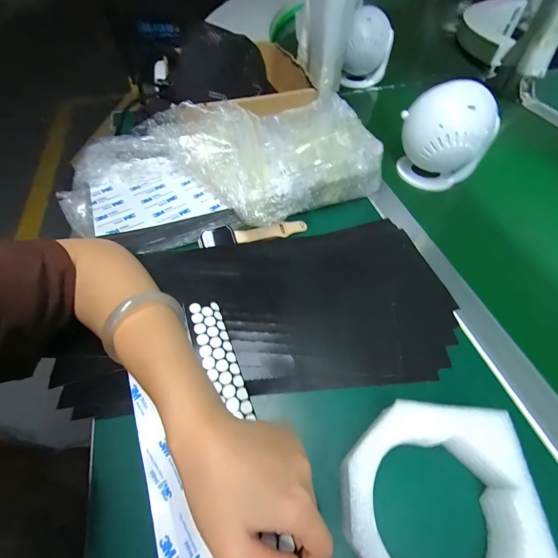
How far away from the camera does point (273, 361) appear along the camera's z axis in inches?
10.27

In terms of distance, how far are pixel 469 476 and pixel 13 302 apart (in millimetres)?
352

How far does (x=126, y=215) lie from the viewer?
0.318m

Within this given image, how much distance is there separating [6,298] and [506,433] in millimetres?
354

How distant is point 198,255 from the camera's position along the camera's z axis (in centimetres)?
32.6

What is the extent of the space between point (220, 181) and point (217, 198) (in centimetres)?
2.0

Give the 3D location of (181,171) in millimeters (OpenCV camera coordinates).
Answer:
(-121, -133, 360)

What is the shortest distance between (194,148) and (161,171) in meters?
0.053

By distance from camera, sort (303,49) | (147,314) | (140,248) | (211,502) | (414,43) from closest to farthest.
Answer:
(211,502), (147,314), (140,248), (303,49), (414,43)

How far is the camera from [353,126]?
1.235 ft

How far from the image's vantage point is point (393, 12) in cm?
134.1

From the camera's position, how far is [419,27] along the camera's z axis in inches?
55.68

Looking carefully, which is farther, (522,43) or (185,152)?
(522,43)

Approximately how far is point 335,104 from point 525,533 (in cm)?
45.2

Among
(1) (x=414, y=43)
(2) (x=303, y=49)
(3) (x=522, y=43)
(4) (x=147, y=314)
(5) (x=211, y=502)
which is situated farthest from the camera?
(1) (x=414, y=43)

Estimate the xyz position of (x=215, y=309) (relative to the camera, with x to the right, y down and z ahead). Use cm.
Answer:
(-6.0, 2.8, 27.2)

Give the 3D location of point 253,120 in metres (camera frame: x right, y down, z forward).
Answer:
(-0.032, -0.198, 0.363)

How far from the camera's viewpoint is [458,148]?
0.362m

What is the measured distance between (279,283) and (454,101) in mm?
300

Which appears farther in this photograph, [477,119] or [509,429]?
[477,119]

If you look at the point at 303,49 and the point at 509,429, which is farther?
the point at 303,49

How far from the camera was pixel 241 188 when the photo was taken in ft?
1.067

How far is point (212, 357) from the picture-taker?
243 millimetres
